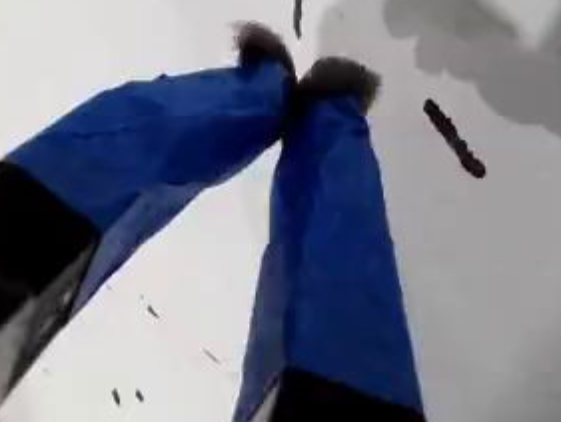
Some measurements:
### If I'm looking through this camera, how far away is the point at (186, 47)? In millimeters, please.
~205 mm

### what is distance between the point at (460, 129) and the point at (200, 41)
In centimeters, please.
~6.4 cm

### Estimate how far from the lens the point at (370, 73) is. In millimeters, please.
~173 mm

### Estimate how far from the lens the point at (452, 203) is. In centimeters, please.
~16.8 cm

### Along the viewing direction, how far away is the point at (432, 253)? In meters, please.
~0.173 m

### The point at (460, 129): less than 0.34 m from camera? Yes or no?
Yes

